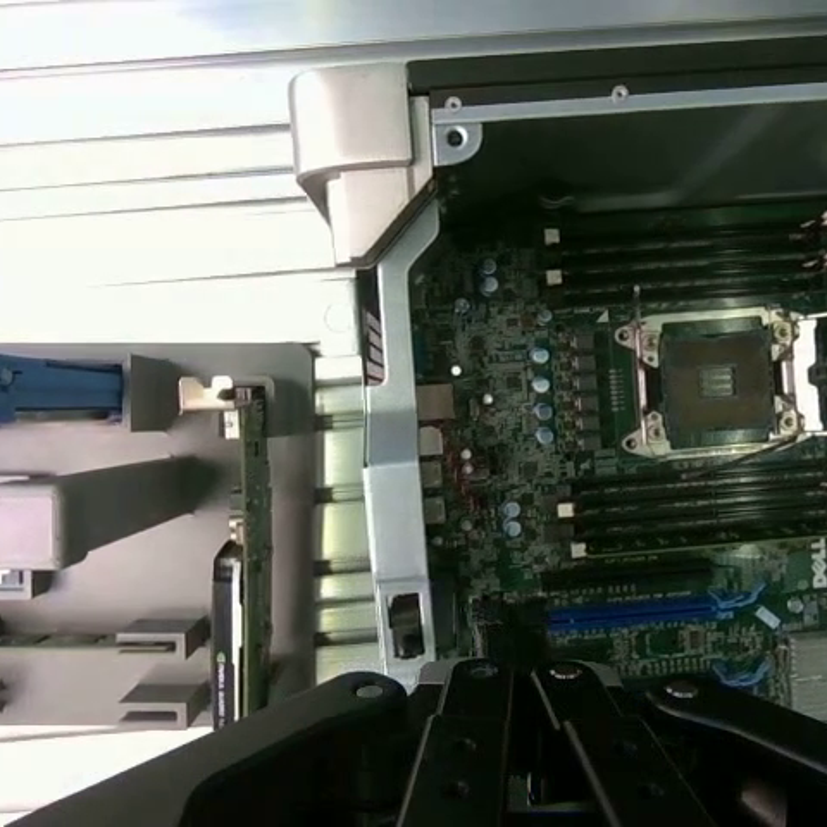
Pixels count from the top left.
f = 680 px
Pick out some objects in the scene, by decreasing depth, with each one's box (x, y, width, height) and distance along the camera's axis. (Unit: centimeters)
- blue plastic part: [712, 660, 58, 29], 34.8 cm
- gray plastic block: [115, 617, 95, 43], 34.4 cm
- gray plastic block: [121, 682, 89, 47], 34.2 cm
- gray plastic block: [122, 355, 59, 77], 34.1 cm
- green expansion card: [212, 386, 60, 343], 29.1 cm

